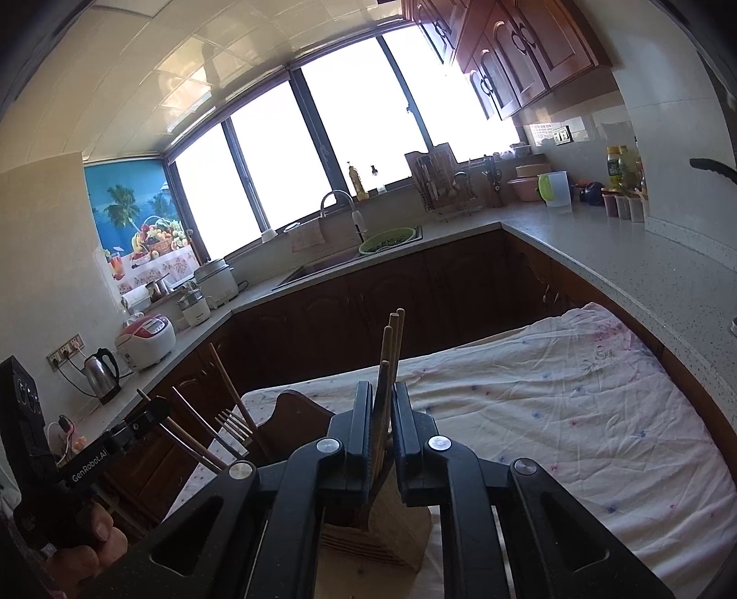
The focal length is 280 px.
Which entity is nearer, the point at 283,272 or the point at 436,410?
the point at 436,410

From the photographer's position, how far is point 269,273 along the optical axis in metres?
1.923

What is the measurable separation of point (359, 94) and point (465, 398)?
196.6 centimetres

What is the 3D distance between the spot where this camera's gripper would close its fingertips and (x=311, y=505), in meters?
0.077

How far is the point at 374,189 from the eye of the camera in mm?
1663

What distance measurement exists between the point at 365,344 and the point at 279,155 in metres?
1.489

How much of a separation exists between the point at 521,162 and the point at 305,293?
4.755ft

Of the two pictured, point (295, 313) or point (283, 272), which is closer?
point (295, 313)

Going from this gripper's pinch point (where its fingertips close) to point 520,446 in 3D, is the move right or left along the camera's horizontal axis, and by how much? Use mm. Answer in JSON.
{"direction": "right", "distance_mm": 163}

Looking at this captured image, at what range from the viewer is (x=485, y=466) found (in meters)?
0.068

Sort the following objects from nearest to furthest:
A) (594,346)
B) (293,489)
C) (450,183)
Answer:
(293,489), (594,346), (450,183)

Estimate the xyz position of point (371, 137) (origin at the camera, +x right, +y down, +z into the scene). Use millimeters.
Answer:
(-20, -1182, 1607)

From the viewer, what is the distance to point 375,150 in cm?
164.1

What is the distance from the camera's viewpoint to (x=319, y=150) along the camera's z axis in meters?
1.675

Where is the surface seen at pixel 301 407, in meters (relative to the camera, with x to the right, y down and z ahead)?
(-0.054, 0.067, 0.198)

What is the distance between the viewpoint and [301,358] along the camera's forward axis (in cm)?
150.6

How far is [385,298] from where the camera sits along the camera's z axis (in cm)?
128.3

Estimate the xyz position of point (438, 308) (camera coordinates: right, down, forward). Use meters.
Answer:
(0.288, -0.038, 1.264)

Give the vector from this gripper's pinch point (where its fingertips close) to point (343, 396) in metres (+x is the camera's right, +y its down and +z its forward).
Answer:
(-0.054, 0.102, 0.347)

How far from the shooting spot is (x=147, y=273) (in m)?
1.512

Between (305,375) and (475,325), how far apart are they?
0.952 metres

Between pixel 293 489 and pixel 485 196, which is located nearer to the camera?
pixel 293 489

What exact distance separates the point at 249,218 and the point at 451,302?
164.9 cm

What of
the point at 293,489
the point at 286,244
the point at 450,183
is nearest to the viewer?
the point at 293,489

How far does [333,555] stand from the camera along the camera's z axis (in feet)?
0.711

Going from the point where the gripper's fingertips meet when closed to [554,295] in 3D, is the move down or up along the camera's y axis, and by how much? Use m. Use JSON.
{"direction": "up", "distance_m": 0.096}

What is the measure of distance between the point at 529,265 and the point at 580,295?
14.21 inches
